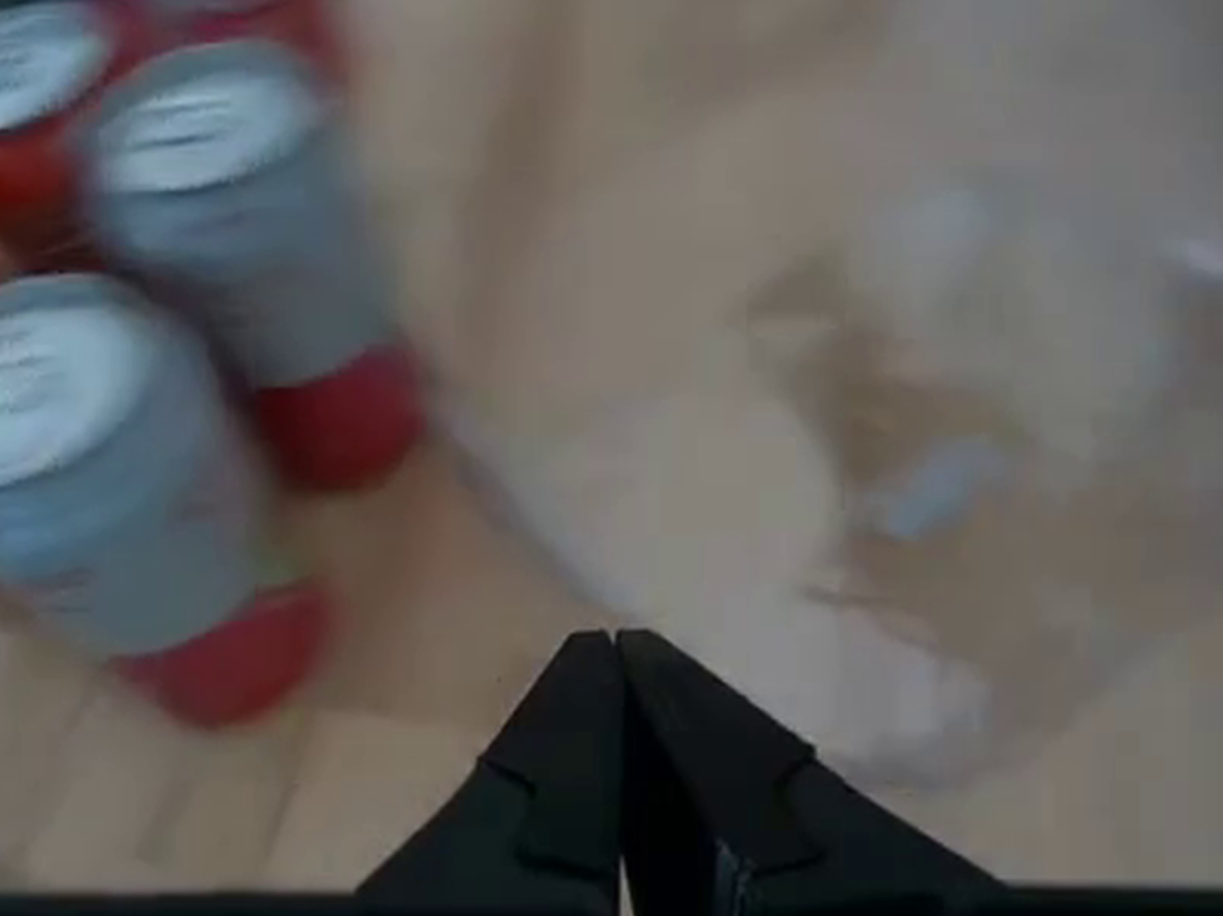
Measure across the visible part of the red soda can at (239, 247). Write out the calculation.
True size ≈ 12.5 cm
Opposite edges: (177, 54), (317, 484)
Size in the image = √((317 − 177)² + (484 − 54)²) = 452 px
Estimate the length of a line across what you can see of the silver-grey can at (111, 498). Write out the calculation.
True size ≈ 6.6 cm
Opposite edges: (32, 610), (207, 365)
Size in the image = √((207 − 32)² + (610 − 365)²) = 301 px
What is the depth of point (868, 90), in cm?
38.8
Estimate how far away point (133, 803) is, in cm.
28.0
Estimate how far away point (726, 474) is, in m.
0.308
